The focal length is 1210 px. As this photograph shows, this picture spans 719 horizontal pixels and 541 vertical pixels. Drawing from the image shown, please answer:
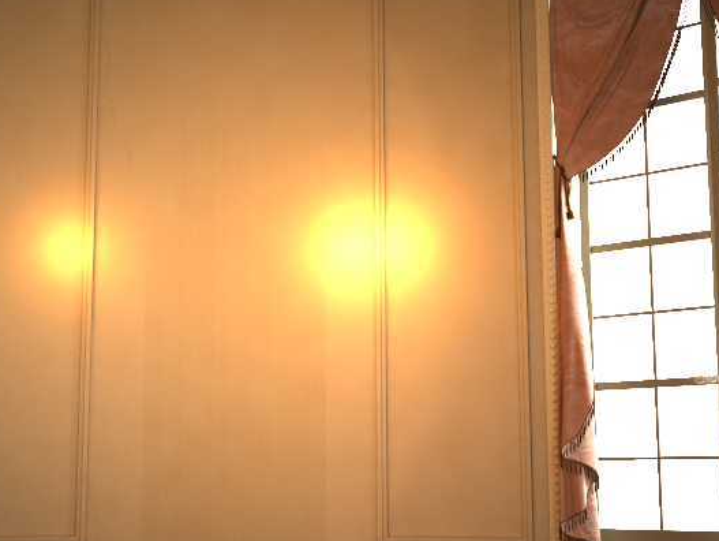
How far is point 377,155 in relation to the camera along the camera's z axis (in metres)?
5.68

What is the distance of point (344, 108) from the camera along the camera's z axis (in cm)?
578

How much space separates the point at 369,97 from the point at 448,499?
191cm

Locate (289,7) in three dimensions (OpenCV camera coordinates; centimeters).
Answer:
(-34, -127, 591)

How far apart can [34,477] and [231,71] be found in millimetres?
2125

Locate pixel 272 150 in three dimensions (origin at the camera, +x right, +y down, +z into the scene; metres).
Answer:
(-0.42, -0.57, 5.79)

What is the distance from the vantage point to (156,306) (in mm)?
5640

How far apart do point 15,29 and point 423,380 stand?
100 inches

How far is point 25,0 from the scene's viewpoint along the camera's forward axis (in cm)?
577

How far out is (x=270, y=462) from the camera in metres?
5.52

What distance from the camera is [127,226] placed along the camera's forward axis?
569 cm

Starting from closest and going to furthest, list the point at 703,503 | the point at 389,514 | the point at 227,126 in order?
1. the point at 703,503
2. the point at 389,514
3. the point at 227,126

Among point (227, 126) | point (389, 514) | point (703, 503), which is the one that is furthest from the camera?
point (227, 126)

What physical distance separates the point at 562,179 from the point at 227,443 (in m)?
1.93

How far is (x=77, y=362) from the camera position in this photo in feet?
18.2

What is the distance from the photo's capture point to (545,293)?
5.34 meters

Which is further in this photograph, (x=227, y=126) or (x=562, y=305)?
(x=227, y=126)

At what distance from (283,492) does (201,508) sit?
1.26 ft

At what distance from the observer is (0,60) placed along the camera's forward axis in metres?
5.69

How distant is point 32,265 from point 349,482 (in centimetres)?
178

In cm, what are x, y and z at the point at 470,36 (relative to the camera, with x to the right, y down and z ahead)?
(51, -109, 568)

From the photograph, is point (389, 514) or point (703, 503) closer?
point (703, 503)
